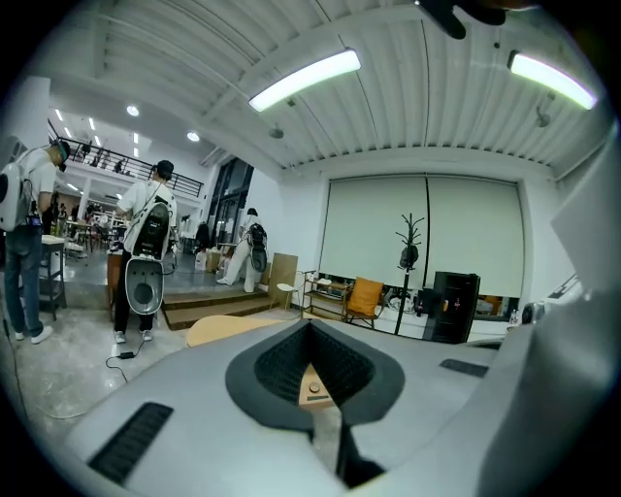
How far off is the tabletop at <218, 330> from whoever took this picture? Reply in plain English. About 0.82 meters from the camera.
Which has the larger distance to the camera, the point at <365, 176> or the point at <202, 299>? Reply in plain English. The farther one is the point at <365, 176>.
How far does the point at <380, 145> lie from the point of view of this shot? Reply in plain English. It's roughly 1.97 meters from the lens.
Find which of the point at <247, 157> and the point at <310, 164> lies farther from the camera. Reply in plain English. The farther one is the point at <310, 164>.
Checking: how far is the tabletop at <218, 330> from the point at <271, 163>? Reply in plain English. About 3.11 meters.
